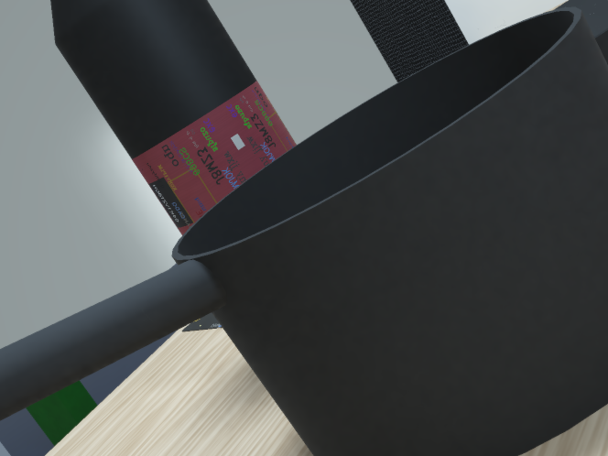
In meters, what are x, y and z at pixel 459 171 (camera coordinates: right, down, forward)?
(0.051, -0.018, 0.274)

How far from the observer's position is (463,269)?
11.02 inches

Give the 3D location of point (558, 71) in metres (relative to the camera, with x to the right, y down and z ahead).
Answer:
(0.088, -0.054, 0.289)

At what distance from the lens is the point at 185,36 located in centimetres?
45.8

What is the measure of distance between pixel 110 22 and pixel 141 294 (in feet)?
0.66

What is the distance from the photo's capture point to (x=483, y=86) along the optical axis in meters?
0.43

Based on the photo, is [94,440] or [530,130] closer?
[530,130]

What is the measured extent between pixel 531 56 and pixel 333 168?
122 mm

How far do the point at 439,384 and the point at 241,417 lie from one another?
214 mm

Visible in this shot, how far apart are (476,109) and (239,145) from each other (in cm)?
21.5

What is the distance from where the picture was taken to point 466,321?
0.934 feet

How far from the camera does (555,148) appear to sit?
0.28 meters

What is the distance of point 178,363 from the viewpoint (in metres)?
0.66

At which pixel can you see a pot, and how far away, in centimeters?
(413,270), 28.0 centimeters

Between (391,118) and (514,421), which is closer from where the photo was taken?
(514,421)

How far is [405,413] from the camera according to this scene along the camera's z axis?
0.30 m

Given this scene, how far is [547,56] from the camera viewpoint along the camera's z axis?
287mm

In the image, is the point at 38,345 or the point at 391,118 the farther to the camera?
the point at 391,118
